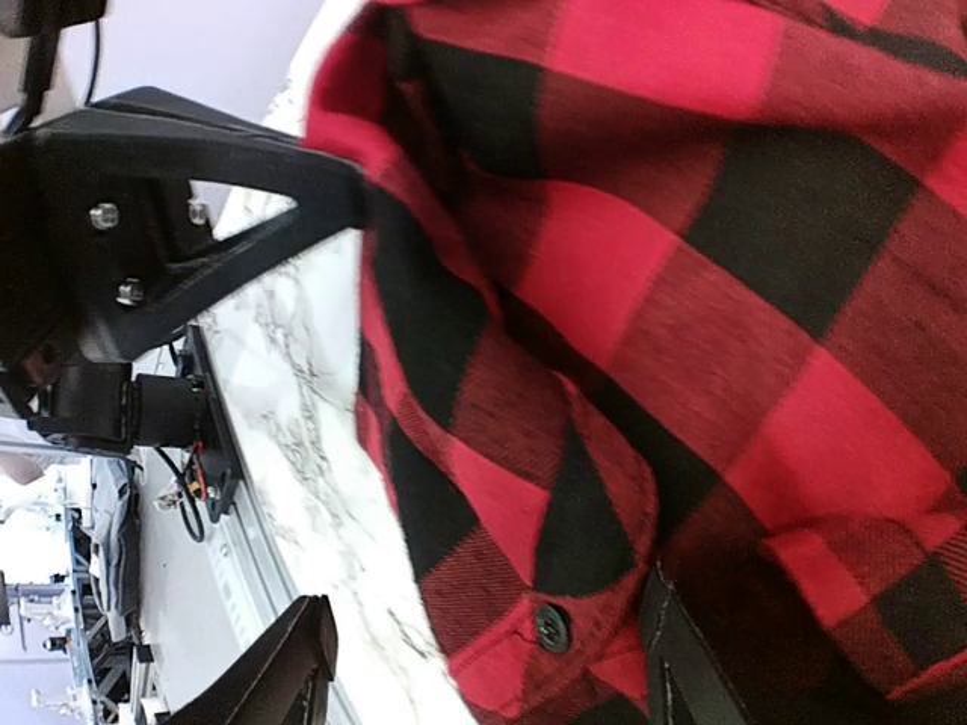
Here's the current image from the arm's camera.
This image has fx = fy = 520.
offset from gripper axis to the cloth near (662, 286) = 4.2cm right, 5.3cm up
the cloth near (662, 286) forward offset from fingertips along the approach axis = 4.6cm
